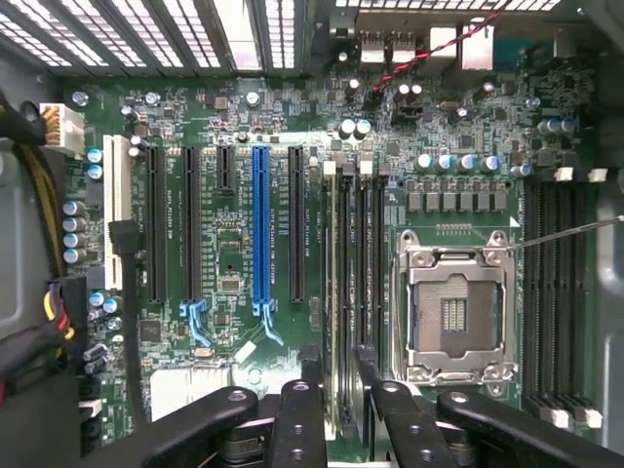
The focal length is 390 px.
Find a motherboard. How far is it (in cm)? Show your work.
Pixel: (328, 214)
Endpoints: (86, 276), (593, 253)
Apparent span = √((593 - 86)² + (276 - 253)²) = 508 px
Real span ≈ 30.7 cm
Distance = focal length × real span / apparent span = 390 × 30.7 / 508 = 23.6 cm
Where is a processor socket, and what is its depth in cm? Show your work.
Pixel: (458, 299)
Endpoints: (454, 247), (457, 383)
Apparent span = √((457 - 454)² + (383 - 247)²) = 136 px
Real span ≈ 8.2 cm
Distance = focal length × real span / apparent span = 390 × 8.2 / 136 = 23.5 cm
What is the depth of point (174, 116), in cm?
22.4
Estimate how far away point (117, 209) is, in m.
0.209
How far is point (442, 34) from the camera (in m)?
0.202
